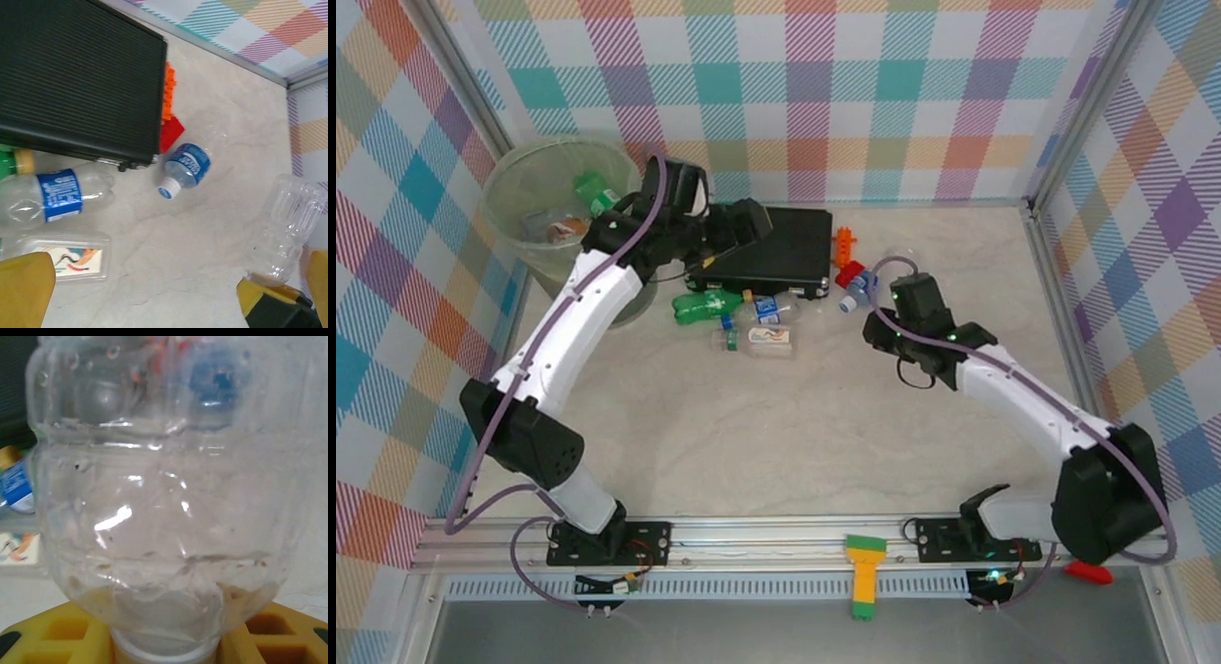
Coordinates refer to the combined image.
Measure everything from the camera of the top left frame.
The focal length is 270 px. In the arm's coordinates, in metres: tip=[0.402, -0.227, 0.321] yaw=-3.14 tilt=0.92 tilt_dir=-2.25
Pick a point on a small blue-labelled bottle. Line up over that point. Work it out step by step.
Small blue-labelled bottle: at (185, 167)
Spot straight below the gripper: (29, 238)
Error right in the image ≈ 0.202 m
Error up in the image ≈ 0.098 m
Image right, in the arm's axes = (cos(yaw), sin(yaw)) = (cos(-3.14), sin(-3.14)) = (-1.000, -0.002)
Image up, in the arm's axes = (-sin(yaw), cos(yaw)) = (0.002, -1.000)
Move = error right × image right + error up × image up = 0.202 × (-1.000, -0.002) + 0.098 × (0.002, -1.000) = (-0.202, -0.098) m
New position = tip + move = (0.402, -0.227) + (-0.202, -0.098) = (0.200, -0.325) m
Length of the move = √((-0.202)² + (-0.098)²) = 0.225 m
Lined up already (within 0.02 m)? 0.225 ≥ 0.02, so no
